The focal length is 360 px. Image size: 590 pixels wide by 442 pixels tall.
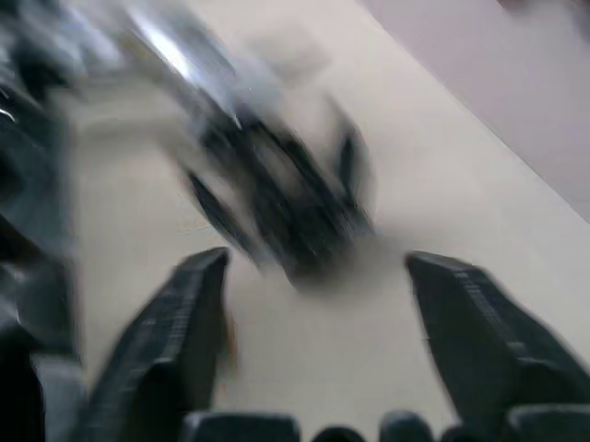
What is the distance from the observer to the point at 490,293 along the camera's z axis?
73mm

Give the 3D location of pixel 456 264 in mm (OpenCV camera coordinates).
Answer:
(37, 10, 84)

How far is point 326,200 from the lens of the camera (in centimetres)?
22.0

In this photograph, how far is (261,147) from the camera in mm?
213

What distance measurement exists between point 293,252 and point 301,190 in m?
0.041

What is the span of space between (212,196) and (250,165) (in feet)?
0.098

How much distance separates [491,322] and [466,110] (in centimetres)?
34.9

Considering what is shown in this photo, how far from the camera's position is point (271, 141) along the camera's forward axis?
0.702 feet

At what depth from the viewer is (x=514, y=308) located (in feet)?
0.229

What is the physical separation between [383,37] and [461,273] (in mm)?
431

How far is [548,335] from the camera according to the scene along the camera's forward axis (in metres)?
0.065

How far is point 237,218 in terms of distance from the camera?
221mm

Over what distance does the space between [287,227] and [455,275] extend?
15.2cm

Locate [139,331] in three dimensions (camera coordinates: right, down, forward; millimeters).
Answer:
(-28, 19, 64)

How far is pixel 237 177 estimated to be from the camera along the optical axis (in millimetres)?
217

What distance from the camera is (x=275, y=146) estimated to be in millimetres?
214

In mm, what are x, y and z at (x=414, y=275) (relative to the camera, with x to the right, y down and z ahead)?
(32, 15, 98)
